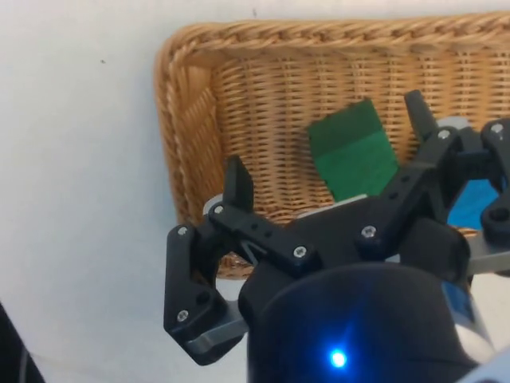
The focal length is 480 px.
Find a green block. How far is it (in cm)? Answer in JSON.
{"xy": [355, 159], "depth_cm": 30.7}
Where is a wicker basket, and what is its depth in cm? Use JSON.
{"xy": [243, 87], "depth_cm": 34.6}
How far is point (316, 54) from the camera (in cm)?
33.2
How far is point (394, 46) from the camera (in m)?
0.288
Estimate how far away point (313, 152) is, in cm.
32.3
